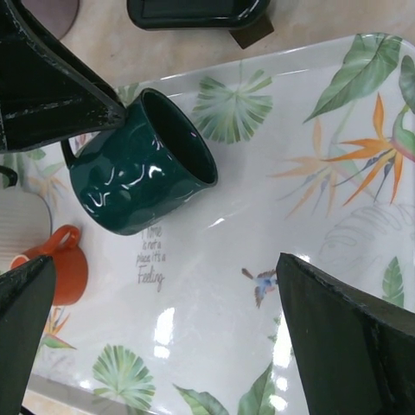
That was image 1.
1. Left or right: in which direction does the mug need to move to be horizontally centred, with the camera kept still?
right
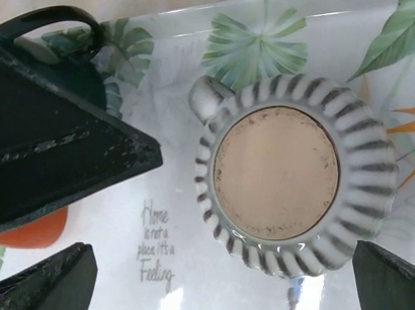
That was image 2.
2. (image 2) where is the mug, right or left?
right
